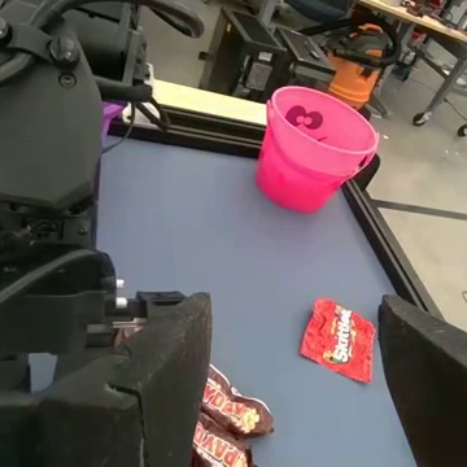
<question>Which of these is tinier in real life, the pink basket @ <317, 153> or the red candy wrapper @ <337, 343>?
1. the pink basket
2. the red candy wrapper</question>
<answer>2</answer>
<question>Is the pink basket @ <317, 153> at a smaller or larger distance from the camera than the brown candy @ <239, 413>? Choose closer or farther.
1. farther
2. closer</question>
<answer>1</answer>
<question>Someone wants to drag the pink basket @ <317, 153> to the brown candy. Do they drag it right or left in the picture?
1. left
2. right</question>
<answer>1</answer>
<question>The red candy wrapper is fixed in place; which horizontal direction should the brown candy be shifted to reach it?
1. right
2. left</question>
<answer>1</answer>
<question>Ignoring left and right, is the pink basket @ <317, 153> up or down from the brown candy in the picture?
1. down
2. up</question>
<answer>2</answer>
